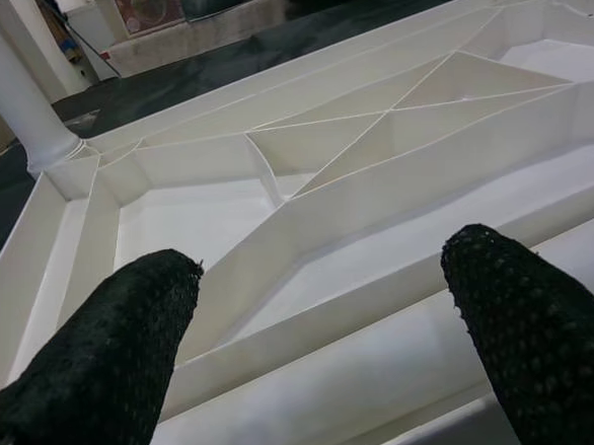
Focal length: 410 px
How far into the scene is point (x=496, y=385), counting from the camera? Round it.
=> About 8 centimetres
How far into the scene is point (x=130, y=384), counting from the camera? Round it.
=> About 7 centimetres
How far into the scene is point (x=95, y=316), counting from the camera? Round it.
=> About 7 centimetres
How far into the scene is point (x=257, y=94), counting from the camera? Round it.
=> About 33 centimetres
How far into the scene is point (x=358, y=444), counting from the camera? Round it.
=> About 12 centimetres
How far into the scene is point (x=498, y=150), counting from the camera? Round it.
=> About 19 centimetres
